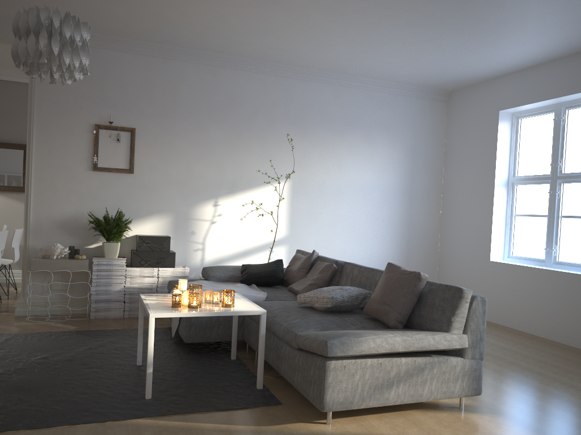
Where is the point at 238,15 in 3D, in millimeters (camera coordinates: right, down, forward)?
(-446, -1793, 4278)

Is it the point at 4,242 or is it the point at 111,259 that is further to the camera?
the point at 4,242

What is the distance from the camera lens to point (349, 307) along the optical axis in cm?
353

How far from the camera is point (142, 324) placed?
352cm

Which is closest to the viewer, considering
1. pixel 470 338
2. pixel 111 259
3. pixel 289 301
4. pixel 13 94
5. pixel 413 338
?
pixel 413 338

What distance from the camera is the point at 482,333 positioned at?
299cm

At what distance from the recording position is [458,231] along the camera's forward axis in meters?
6.28

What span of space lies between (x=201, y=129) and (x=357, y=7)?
2.18 m

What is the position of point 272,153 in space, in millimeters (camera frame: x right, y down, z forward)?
(-210, -818, 5731)

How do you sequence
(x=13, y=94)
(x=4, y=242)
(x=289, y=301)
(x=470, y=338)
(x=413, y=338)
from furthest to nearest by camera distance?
(x=13, y=94)
(x=4, y=242)
(x=289, y=301)
(x=470, y=338)
(x=413, y=338)

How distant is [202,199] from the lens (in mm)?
5465

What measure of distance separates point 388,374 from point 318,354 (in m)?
0.40

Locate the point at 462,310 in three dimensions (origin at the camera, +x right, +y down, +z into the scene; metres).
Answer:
(1.00, 0.49, 2.93)

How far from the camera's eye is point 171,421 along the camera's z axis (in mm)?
2653

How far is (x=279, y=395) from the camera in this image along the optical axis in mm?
3108

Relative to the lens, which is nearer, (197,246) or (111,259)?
(111,259)

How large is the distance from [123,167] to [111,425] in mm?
3153

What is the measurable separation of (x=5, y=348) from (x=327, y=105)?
411 centimetres

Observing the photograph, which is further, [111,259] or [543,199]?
[543,199]

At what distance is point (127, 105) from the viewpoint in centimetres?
515

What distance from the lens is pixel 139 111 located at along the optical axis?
5.19m

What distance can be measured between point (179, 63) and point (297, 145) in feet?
5.17

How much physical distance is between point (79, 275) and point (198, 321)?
1858mm
